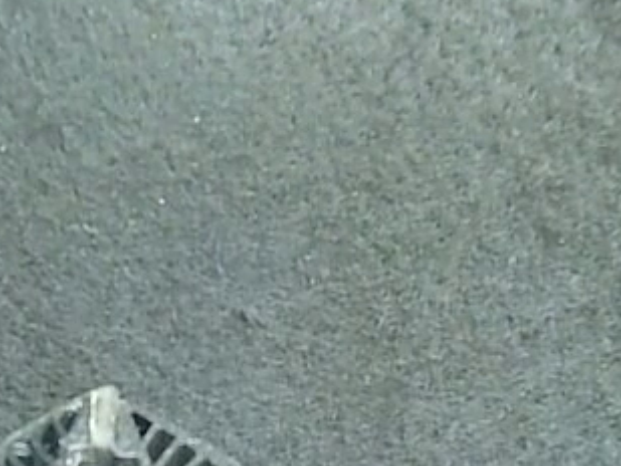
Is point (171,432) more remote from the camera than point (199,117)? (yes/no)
No.
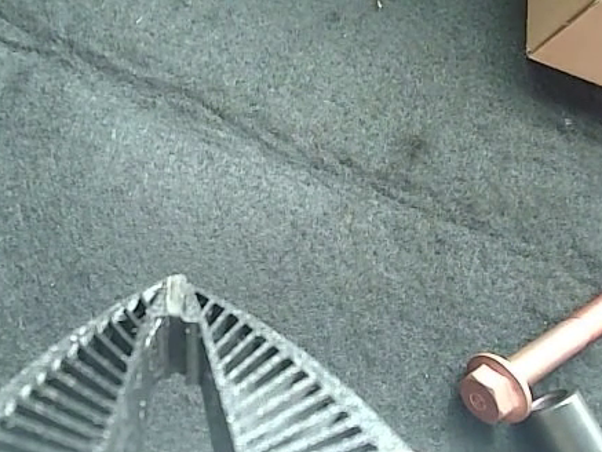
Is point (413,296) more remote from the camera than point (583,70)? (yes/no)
No.
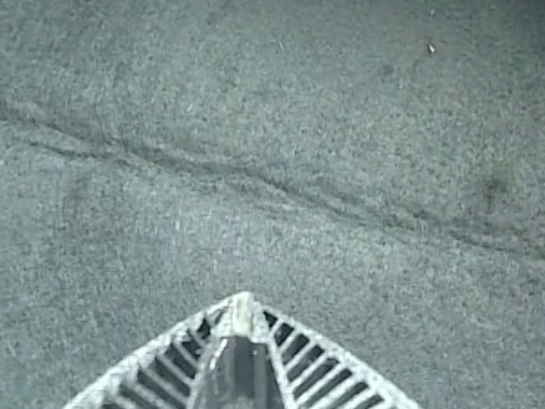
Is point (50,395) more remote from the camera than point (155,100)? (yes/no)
No.
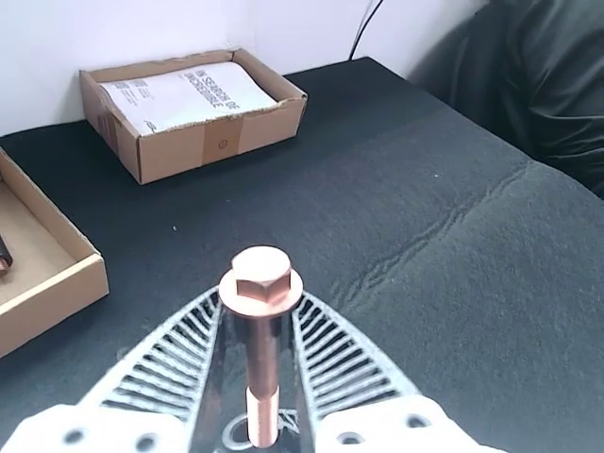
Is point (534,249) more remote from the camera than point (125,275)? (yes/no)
Yes.
